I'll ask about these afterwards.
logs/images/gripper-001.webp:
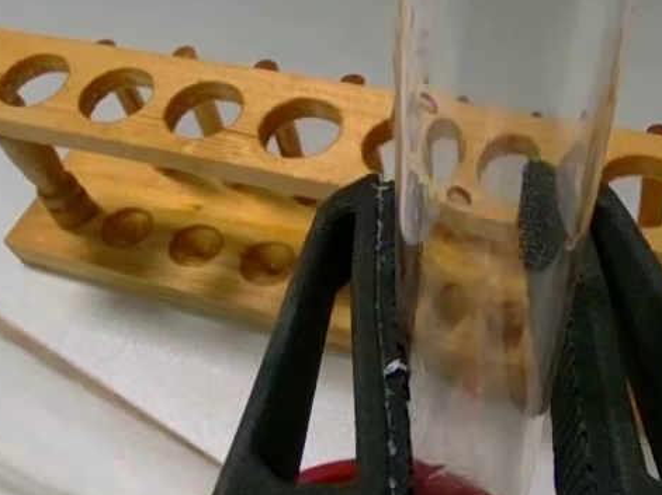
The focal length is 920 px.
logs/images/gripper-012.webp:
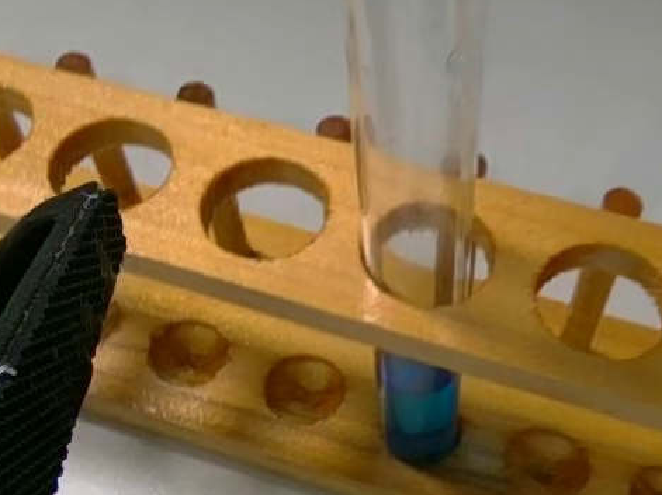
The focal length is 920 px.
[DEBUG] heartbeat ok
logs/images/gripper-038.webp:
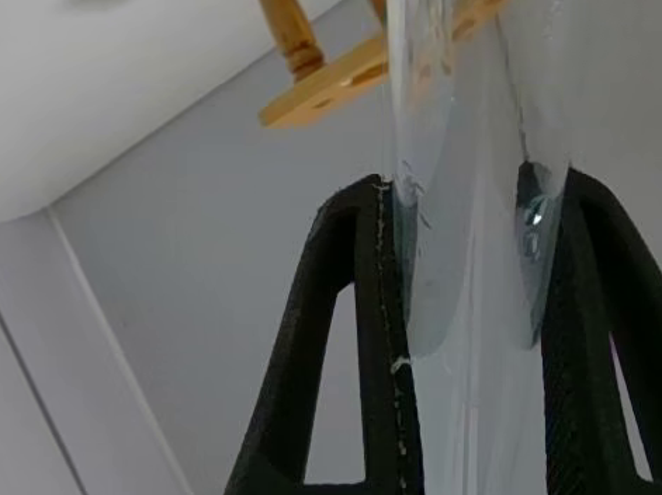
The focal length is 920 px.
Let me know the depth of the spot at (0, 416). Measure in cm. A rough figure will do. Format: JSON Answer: {"result_cm": 65}
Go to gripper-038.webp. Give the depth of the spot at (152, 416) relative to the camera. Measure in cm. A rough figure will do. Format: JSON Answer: {"result_cm": 74}
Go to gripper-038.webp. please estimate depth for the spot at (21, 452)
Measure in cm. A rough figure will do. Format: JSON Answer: {"result_cm": 66}
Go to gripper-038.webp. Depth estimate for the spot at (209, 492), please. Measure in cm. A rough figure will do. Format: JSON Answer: {"result_cm": 73}
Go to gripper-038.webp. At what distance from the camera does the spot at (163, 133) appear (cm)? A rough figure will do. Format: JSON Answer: {"result_cm": 67}
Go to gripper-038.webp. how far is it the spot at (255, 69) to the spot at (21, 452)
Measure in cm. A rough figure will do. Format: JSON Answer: {"result_cm": 31}
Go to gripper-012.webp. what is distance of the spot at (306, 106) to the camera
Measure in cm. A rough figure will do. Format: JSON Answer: {"result_cm": 30}
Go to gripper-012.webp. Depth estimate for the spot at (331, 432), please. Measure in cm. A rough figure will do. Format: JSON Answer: {"result_cm": 21}
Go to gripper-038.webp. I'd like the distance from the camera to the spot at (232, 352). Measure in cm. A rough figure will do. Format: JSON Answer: {"result_cm": 68}
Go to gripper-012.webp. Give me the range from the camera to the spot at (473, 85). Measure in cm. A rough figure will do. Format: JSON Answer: {"result_cm": 12}
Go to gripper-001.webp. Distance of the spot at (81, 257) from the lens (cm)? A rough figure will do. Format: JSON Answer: {"result_cm": 33}
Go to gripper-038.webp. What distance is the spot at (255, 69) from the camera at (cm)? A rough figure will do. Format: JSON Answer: {"result_cm": 61}
